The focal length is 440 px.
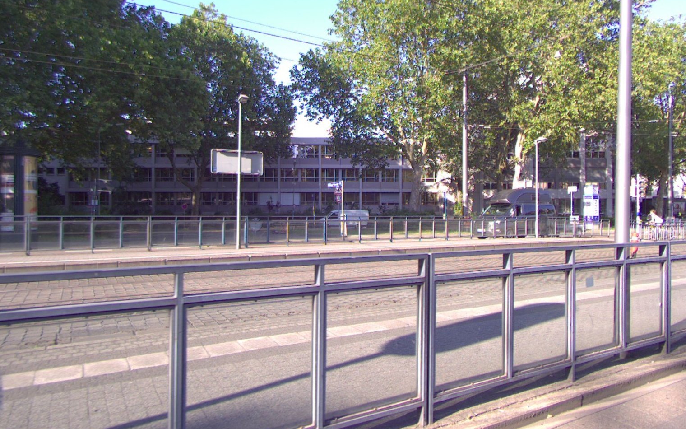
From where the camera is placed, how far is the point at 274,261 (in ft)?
37.8

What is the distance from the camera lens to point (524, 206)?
24.3 m

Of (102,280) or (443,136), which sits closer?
(102,280)

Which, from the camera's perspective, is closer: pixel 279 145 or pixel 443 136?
pixel 443 136

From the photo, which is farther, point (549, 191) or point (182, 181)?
point (549, 191)

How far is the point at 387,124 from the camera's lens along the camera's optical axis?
117 ft

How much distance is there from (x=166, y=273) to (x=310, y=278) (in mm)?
3227

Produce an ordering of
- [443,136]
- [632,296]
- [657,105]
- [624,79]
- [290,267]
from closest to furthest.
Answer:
1. [624,79]
2. [632,296]
3. [290,267]
4. [443,136]
5. [657,105]

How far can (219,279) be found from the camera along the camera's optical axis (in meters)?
9.11

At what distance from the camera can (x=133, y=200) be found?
52773mm

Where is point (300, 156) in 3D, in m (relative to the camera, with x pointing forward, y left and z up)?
(59.68, 5.70, 7.49)

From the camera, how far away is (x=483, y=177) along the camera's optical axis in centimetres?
5425

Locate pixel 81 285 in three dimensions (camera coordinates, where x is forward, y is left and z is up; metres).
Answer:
(8.39, 4.98, -1.29)

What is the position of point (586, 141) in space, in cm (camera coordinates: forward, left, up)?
(5553, -3017, 870)

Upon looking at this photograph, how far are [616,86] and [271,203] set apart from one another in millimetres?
56779

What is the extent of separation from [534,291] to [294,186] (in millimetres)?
54031

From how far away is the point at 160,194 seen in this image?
6158 centimetres

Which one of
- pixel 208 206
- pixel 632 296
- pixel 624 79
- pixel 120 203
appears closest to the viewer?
pixel 624 79

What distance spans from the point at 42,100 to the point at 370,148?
23.7 m

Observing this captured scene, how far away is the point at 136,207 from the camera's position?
5795cm

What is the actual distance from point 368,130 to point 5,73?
2225 centimetres

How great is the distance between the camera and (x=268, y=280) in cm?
916

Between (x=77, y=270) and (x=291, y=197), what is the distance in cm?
5074
